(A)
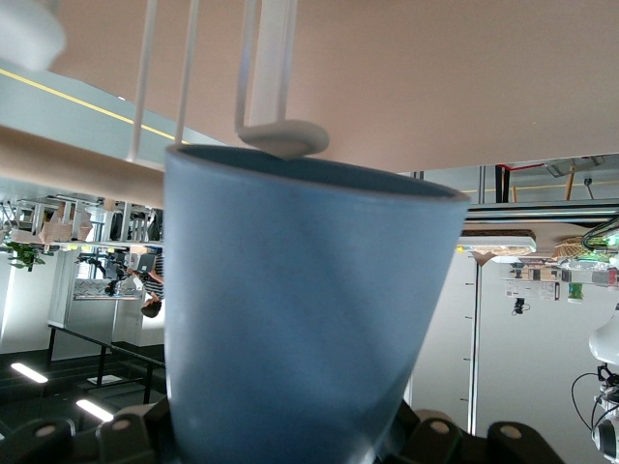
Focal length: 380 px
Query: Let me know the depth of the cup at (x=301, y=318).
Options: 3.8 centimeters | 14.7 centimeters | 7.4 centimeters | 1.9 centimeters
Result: 7.4 centimeters
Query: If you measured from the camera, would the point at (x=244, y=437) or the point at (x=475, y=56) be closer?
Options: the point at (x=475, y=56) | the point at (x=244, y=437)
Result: the point at (x=244, y=437)
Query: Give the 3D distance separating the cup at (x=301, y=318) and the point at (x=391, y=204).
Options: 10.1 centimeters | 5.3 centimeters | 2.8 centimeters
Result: 2.8 centimeters
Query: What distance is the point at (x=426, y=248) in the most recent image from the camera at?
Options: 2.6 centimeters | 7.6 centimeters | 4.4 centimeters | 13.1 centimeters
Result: 7.6 centimeters
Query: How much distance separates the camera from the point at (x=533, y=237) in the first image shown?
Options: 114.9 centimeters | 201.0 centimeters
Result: 114.9 centimeters
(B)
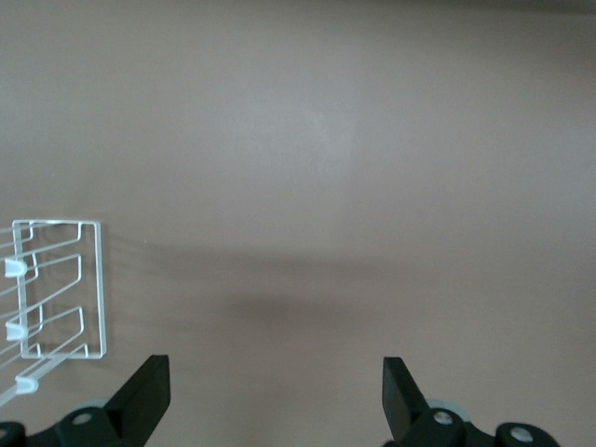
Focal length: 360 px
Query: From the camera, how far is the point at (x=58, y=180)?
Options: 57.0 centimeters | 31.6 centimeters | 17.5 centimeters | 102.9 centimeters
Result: 57.0 centimeters
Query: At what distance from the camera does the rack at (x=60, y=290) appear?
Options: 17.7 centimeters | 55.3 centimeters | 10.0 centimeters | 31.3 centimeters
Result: 55.3 centimeters
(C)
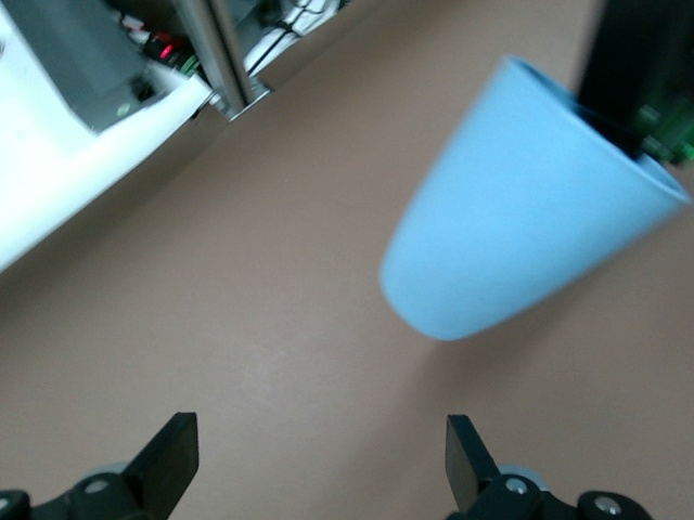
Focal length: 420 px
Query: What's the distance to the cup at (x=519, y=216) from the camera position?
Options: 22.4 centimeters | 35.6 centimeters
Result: 22.4 centimeters
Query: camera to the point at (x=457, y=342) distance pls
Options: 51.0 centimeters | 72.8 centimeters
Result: 51.0 centimeters
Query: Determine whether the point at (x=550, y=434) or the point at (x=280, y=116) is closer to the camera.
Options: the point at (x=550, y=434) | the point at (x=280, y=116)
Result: the point at (x=550, y=434)
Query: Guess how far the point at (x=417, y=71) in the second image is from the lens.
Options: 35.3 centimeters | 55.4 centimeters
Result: 55.4 centimeters
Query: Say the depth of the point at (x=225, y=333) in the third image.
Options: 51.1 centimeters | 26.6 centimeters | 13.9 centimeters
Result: 51.1 centimeters
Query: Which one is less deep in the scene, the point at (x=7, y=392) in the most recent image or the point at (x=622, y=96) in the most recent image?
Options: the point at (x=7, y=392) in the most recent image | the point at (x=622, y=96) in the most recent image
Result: the point at (x=622, y=96) in the most recent image
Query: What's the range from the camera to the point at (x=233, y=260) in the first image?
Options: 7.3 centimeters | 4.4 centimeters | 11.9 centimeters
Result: 7.3 centimeters
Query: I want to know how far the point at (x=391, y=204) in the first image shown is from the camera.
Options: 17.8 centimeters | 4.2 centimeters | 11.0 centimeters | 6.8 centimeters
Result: 6.8 centimeters
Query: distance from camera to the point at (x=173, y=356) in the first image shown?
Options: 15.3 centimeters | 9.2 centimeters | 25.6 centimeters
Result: 9.2 centimeters
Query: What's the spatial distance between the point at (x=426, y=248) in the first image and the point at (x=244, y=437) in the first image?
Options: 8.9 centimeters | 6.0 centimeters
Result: 6.0 centimeters
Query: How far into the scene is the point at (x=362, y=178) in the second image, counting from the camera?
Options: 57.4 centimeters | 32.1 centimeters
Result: 57.4 centimeters
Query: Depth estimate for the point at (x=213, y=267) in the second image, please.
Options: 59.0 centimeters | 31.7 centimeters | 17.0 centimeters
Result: 59.0 centimeters
